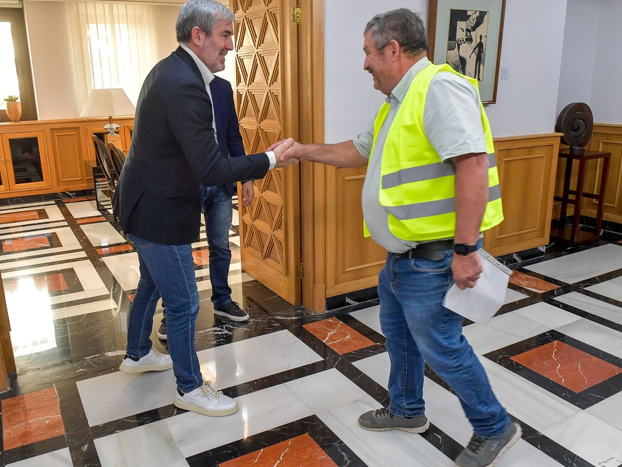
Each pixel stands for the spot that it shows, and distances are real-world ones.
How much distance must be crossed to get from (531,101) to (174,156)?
3.17 m

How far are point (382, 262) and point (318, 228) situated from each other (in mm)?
589

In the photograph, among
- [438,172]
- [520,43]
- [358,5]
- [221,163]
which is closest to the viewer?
[438,172]

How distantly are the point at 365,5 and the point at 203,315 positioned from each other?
209 cm

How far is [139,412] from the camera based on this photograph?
7.80 ft

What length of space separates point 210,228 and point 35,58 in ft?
17.4

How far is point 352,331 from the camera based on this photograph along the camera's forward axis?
125 inches

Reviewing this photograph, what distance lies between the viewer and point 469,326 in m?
3.24

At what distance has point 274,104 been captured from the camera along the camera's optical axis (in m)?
3.37

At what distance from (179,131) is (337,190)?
155cm

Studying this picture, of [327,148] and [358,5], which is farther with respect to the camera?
[358,5]

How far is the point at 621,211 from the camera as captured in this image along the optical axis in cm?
514

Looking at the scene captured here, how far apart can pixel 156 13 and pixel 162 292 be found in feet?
21.5

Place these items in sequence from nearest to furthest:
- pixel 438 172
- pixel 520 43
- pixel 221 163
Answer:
pixel 438 172 → pixel 221 163 → pixel 520 43

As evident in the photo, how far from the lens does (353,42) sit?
3169 millimetres

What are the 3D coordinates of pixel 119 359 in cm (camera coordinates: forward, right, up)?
(286, -101, -67)

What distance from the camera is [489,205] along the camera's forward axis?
1.77 meters

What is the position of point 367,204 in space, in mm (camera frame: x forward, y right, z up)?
(1816, 187, 97)

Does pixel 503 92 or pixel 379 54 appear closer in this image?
pixel 379 54

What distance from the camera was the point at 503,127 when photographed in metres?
4.11

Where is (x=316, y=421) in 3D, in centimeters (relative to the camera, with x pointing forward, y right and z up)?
(230, 2, -79)

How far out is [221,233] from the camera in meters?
3.28
